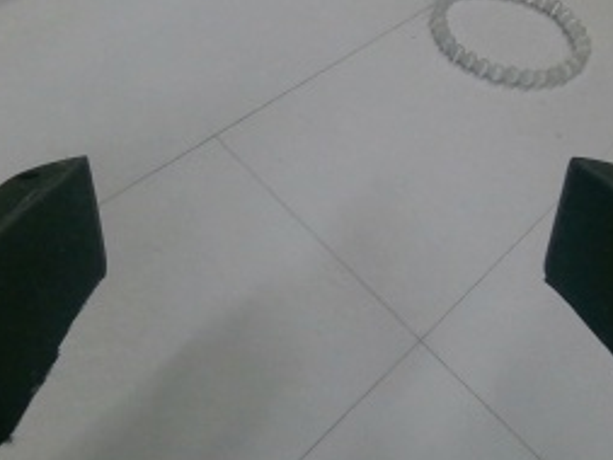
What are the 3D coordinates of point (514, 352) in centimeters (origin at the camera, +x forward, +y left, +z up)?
(15.1, -5.9, -3.5)

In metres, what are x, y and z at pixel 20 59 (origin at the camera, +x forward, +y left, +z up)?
(0.181, 0.101, 0.060)

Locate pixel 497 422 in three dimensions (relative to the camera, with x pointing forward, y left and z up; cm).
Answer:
(14.0, -5.1, -5.1)

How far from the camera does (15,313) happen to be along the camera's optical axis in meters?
0.07

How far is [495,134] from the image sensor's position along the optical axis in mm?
190

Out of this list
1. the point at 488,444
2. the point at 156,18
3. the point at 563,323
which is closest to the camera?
the point at 488,444

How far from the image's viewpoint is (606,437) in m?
0.14

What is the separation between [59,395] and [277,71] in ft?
0.42

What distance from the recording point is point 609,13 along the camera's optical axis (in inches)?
9.25

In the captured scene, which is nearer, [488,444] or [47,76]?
[488,444]

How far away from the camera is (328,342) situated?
0.14m

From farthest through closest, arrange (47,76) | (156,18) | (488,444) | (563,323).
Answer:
(156,18), (47,76), (563,323), (488,444)

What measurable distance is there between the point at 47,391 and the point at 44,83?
0.11 m

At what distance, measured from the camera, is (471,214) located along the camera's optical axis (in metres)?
0.17

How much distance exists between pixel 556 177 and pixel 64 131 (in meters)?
0.17

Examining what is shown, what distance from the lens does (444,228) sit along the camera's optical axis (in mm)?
168

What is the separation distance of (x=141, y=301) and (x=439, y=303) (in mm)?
85

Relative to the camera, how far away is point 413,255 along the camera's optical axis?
0.530 feet

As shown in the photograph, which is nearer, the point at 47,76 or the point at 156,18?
the point at 47,76

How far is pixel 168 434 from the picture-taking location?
0.417ft

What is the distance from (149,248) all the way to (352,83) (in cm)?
9.6

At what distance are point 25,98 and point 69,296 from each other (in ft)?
0.39

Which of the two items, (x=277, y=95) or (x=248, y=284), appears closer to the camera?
(x=248, y=284)
